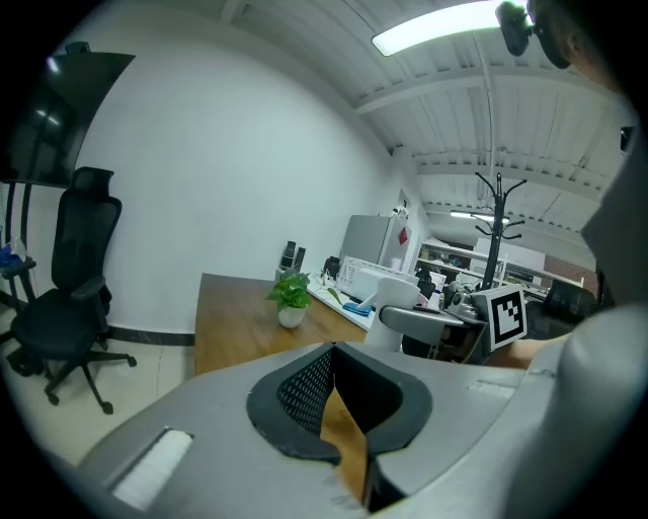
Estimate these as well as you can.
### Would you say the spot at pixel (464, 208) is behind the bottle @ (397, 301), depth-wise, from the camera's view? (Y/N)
Y.

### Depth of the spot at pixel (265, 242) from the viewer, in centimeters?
113.1 cm.

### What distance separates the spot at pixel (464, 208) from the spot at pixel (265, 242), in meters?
3.948 m.

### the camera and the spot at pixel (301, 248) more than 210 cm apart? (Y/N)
N.

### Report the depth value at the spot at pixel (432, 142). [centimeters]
147.3 cm.

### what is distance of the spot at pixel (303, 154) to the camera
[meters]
1.124 m.

